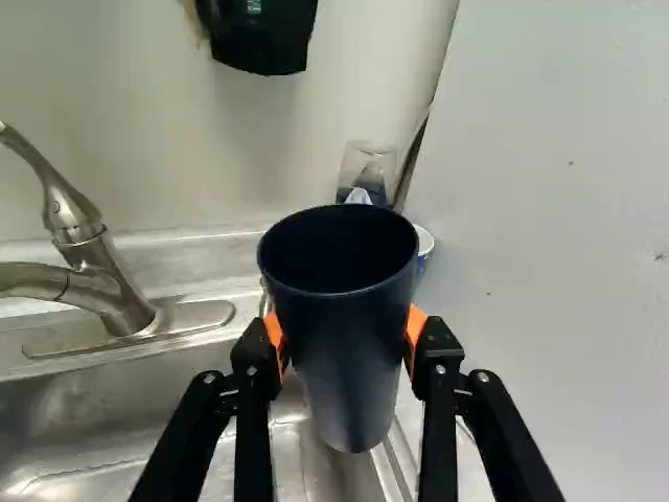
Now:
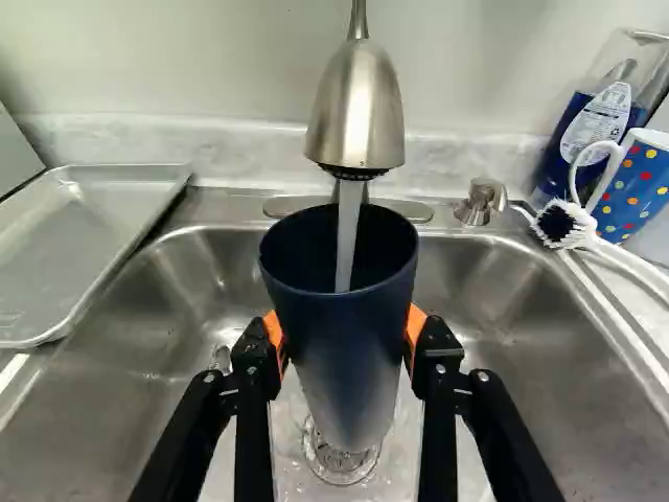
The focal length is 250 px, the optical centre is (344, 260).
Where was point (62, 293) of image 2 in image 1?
out of view
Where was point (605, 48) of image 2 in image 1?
[347, 156]
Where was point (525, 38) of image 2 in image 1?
[280, 150]
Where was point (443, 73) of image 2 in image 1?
[214, 182]
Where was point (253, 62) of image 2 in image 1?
out of view
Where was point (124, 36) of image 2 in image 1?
out of view
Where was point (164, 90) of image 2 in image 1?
out of view
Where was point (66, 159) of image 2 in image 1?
out of view
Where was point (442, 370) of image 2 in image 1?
on the gripper
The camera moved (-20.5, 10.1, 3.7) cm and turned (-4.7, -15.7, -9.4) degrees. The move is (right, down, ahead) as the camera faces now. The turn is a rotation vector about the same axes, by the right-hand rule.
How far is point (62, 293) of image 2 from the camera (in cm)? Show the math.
Match in image 1: out of view, so can't triangulate
Depth by eye ≈ 24.1 cm
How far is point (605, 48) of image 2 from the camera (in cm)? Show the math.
Match in image 1: (347, 156)
Lens distortion: too large to triangulate
Depth by eye ≈ 30.0 cm
